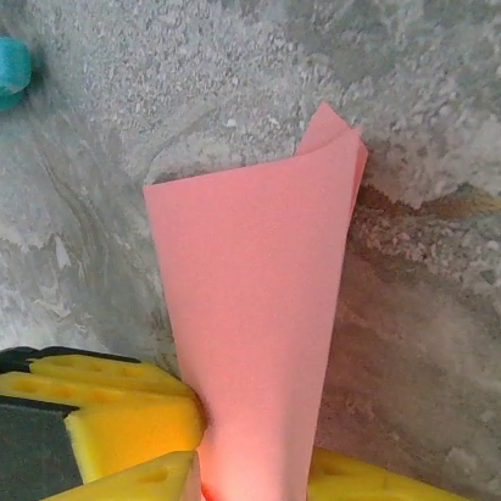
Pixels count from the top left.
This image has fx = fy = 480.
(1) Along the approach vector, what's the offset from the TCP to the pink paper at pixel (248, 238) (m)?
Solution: around 0.040 m
